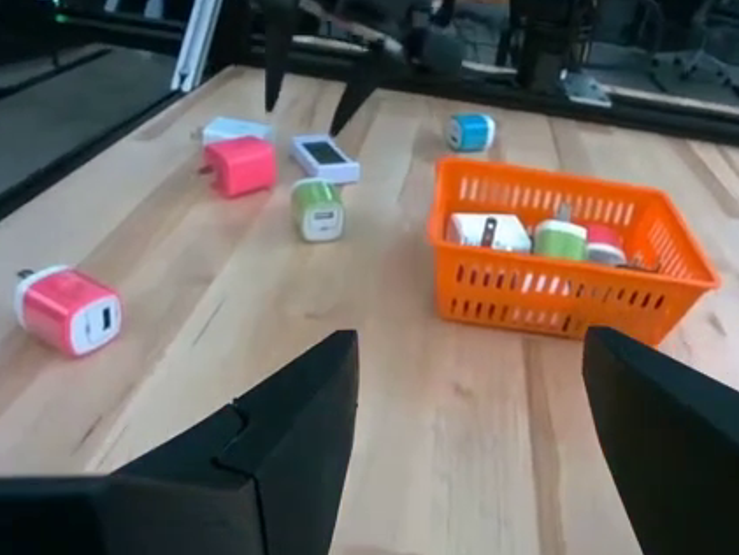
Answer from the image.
Query: Checking: how far is the orange basket at pixel column 564, row 267 from my camera right now (inches)? Leave out the unit.
Result: 11.2
Query: The spot at column 717, row 387 or the spot at column 713, row 257: which one is farther away from the camera?
Result: spot at column 713, row 257
Query: which one is more distant the spot at column 729, row 392 or the spot at column 509, row 115
Result: spot at column 509, row 115
Query: What's the depth to the spot at column 657, row 387 (inches)? Leave out the unit.
Result: 3.0
Query: Compute the depth of the spot at column 436, row 322 in camera coordinates. Report lengths in inches. Leave out the unit.
Result: 12.8
Query: distance camera the spot at column 729, row 248
Report lengths in inches. Leave out the unit.
Result: 16.8
